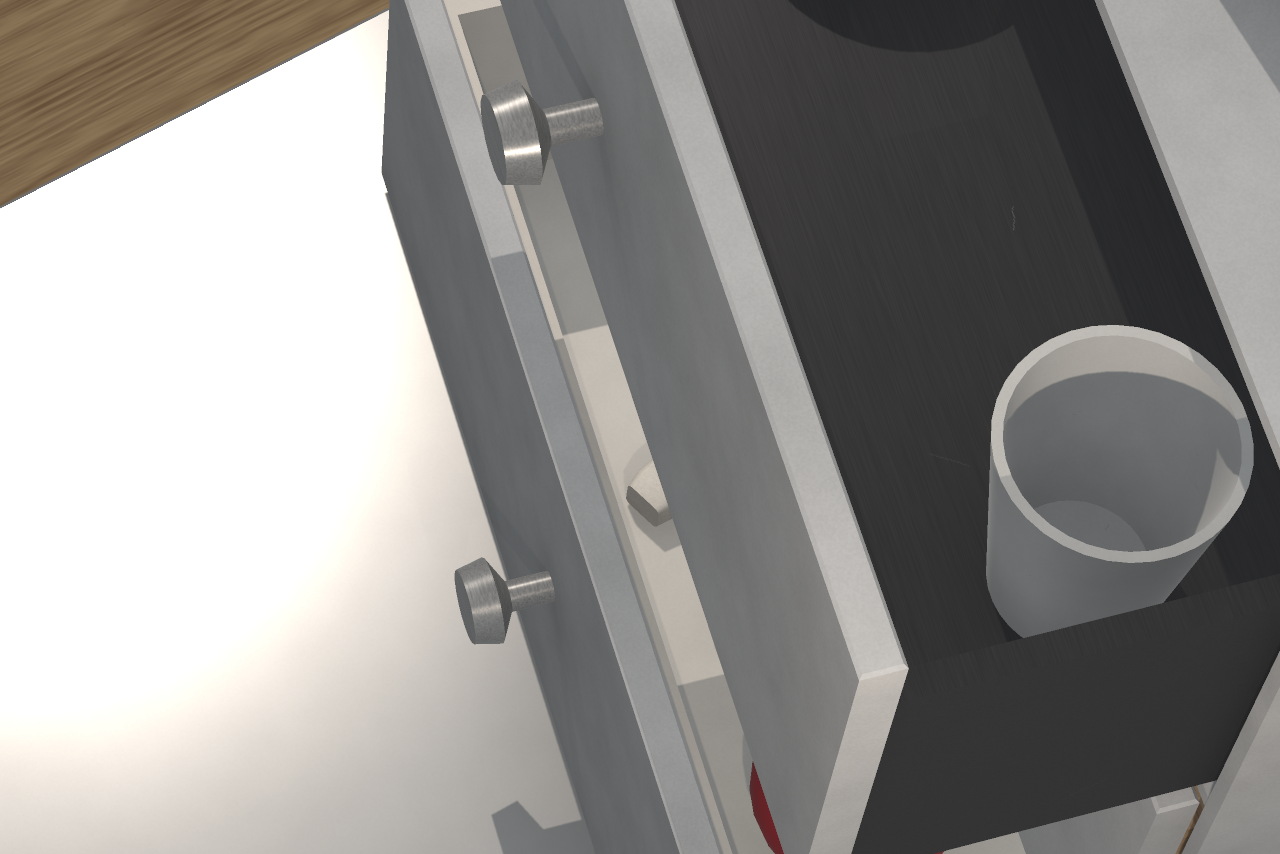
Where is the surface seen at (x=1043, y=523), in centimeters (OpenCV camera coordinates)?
(9.9, 2.4, 115.6)

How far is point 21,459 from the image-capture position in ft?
5.14

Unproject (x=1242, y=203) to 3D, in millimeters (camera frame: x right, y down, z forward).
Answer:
(144, -54, 1125)

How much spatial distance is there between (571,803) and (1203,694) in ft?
1.34

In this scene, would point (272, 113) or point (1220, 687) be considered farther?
point (272, 113)

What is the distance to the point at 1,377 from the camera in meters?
1.58

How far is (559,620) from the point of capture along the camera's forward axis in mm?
1475

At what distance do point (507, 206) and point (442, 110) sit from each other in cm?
4.0

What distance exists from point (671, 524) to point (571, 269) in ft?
0.33

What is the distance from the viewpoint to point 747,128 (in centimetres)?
129.2

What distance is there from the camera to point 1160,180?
129.4 cm

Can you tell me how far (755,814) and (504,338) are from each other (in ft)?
0.57

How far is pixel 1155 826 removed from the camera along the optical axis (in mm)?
1231

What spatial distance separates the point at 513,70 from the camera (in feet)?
5.12

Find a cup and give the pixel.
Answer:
[1108,475]

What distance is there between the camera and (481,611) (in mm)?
1459

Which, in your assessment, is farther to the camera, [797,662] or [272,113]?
[272,113]

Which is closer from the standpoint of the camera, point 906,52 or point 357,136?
point 906,52
